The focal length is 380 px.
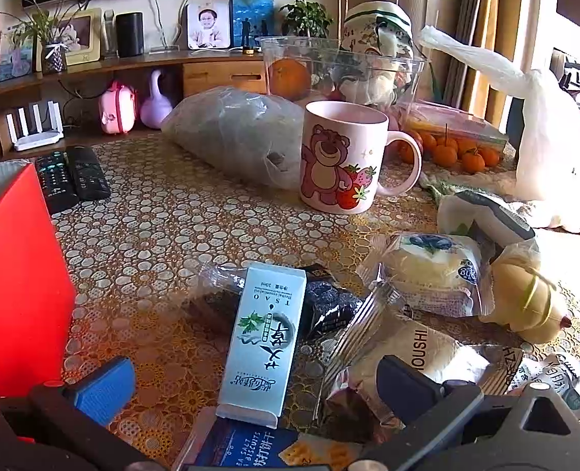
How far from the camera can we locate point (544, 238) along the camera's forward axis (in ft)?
1.237

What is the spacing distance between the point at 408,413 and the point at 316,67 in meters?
0.462

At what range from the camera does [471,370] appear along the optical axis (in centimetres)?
16.3

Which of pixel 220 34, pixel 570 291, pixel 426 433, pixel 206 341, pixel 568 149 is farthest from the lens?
pixel 220 34

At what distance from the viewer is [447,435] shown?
2.66 inches

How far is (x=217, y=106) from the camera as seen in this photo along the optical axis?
1.383ft

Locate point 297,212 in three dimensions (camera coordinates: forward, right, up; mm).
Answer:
(369, 7, 23)

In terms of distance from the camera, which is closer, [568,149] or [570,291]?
[570,291]

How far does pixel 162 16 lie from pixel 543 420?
1.922 m

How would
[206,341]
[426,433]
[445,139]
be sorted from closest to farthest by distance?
[426,433] < [206,341] < [445,139]

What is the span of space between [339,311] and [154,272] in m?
0.146

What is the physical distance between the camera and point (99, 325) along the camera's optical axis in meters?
0.227

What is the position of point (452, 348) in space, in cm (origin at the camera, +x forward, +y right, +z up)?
(16.8, 8.0, -5.3)

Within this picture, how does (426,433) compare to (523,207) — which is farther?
(523,207)

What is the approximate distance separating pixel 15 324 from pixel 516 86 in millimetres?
537

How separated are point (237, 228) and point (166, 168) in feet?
0.536

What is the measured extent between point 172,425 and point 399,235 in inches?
8.07

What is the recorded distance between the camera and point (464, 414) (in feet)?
0.245

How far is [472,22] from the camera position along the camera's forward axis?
4.192 feet

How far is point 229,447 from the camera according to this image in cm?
15.4

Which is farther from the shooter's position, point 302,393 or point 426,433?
point 302,393

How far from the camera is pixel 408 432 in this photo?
0.069 m

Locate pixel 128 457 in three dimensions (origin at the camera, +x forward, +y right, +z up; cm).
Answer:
(5.7, -2.9, -4.1)
